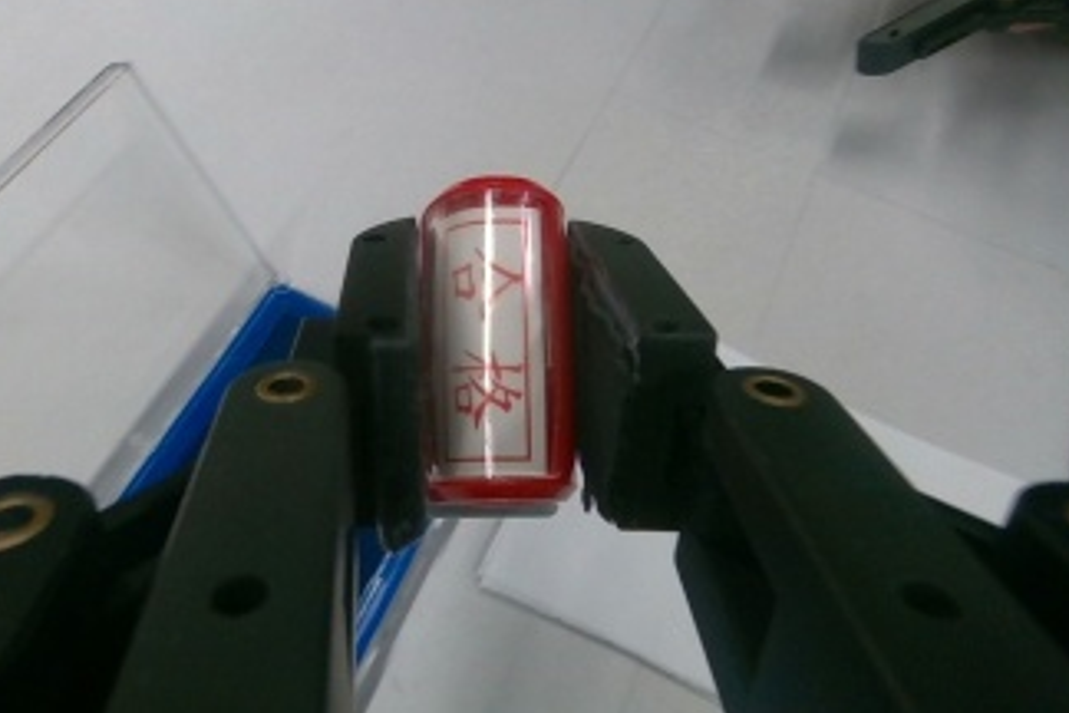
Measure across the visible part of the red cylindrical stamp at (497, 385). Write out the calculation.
Actual size: about 4.8 cm
Endpoints: (493, 179), (500, 506)
Size in the image = sqrt((500 - 493)^2 + (506 - 179)^2) = 327 px
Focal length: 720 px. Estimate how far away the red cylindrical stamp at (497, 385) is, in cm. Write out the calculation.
Depth = focal length * actual size / size in the image = 720 * 4.8 / 327 = 10.6 cm
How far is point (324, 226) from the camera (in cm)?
27.1
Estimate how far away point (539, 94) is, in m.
0.312
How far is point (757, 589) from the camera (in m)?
0.072
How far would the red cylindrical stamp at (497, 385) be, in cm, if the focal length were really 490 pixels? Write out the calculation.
Depth = focal length * actual size / size in the image = 490 * 4.8 / 327 = 7.2 cm
